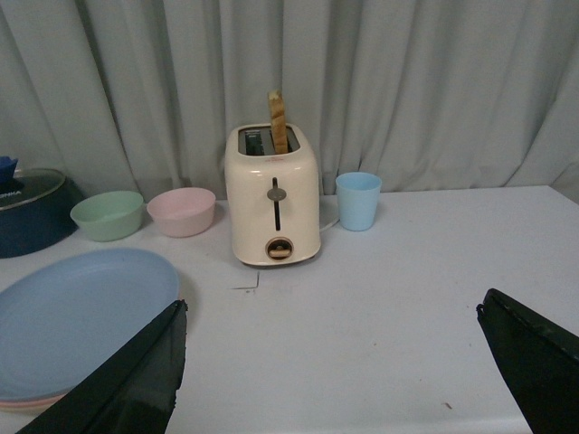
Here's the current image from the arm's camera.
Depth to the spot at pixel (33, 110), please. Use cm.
61.0 cm
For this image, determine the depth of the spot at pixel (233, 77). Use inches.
22.8 in
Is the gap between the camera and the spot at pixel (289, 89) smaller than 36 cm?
No
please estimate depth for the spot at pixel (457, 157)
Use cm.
68.9 cm
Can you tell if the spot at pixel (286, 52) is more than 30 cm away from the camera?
Yes
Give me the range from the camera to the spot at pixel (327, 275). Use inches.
20.4 in
